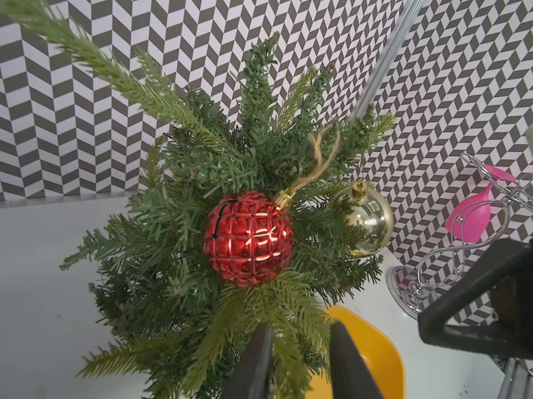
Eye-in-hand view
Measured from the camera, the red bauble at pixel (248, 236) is 14 centimetres away.
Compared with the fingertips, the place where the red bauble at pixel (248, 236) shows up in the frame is higher.
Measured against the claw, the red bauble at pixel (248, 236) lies left.
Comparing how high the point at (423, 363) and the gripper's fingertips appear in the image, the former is lower.
